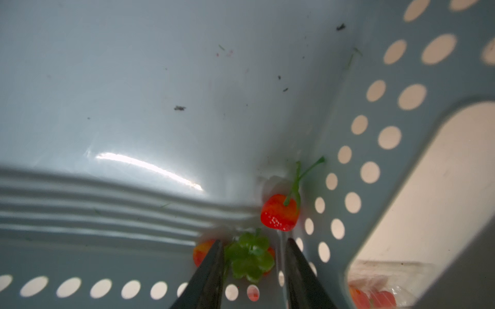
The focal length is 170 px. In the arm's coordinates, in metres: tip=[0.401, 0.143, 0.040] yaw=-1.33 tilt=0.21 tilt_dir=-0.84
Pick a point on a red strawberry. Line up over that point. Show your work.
Red strawberry: pixel (201, 249)
Spot straight below the gripper: (242, 218)
Offset right in the image ≈ -0.029 m
Offset up in the image ≈ -0.018 m
Image right, in the arm's axes = (cos(yaw), sin(yaw)) = (cos(-1.33), sin(-1.33)) = (0.238, -0.971)
Image up, in the arm's axes = (-sin(yaw), cos(yaw)) = (0.971, 0.238)
Move = offset right · image right + offset up · image up = -0.029 · (0.238, -0.971) + (-0.018) · (0.971, 0.238) = (-0.024, 0.024) m
Target = tip + move = (0.401, 0.143) + (-0.024, 0.024) = (0.377, 0.167) m
Length of the move = √((-0.024)² + 0.024²) = 0.034 m
Lined up already (within 0.02 m)? 0.034 ≥ 0.02, so no
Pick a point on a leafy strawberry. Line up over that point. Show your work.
Leafy strawberry: pixel (279, 217)
Spot straight below the gripper: (242, 218)
Offset right in the image ≈ 0.019 m
Offset up in the image ≈ 0.013 m
Image right, in the arm's axes = (cos(yaw), sin(yaw)) = (cos(-1.33), sin(-1.33)) = (0.238, -0.971)
Image up, in the arm's axes = (-sin(yaw), cos(yaw)) = (0.971, 0.238)
Move = offset right · image right + offset up · image up = 0.019 · (0.238, -0.971) + 0.013 · (0.971, 0.238) = (0.017, -0.015) m
Target = tip + move = (0.401, 0.143) + (0.017, -0.015) = (0.418, 0.128) m
Length of the move = √(0.017² + (-0.015)²) = 0.023 m
Lined up already (within 0.02 m)? 0.023 ≥ 0.02, so no
